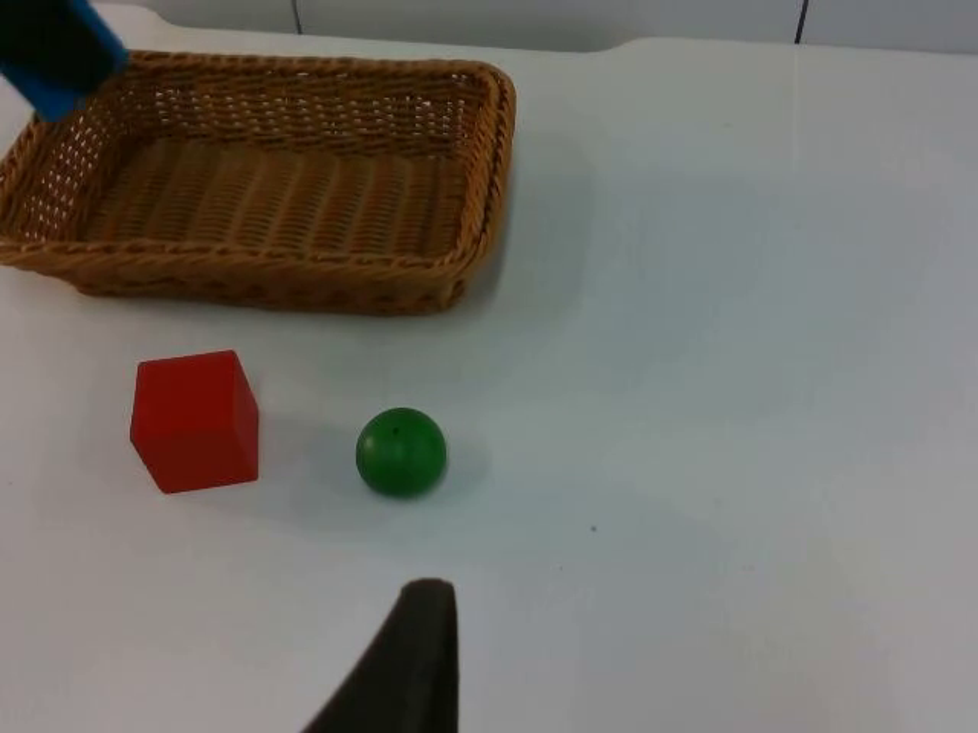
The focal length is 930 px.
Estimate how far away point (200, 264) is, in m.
0.492
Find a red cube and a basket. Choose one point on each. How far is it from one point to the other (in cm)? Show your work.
Red cube: pixel (194, 420), depth ≈ 43.4 cm
Basket: pixel (275, 283), depth ≈ 51.4 cm
Offset in the image plane ≈ 7.6 cm
Depth offset = 51.4 - 43.4 = 8.0 cm
Distance = √(offset in the image plane² + depth offset²) = √(7.6² + 8.0²) = 11.0 cm
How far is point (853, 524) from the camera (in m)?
0.437
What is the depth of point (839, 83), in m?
0.665
